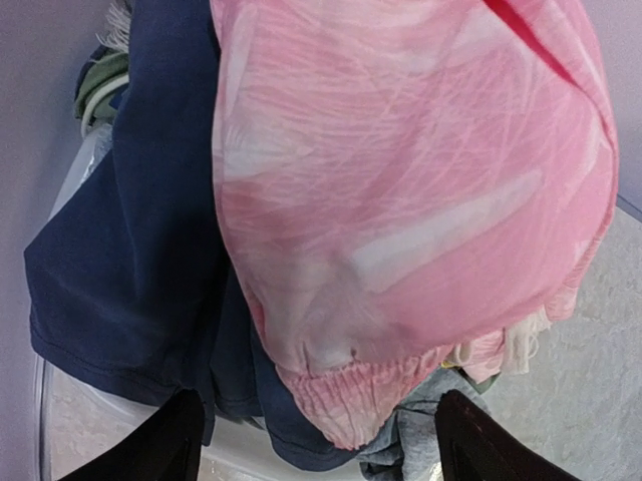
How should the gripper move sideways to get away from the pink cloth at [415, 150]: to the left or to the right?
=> left
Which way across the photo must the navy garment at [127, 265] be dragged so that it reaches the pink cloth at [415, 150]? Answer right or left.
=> right
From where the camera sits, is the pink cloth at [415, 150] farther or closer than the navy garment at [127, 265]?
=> closer
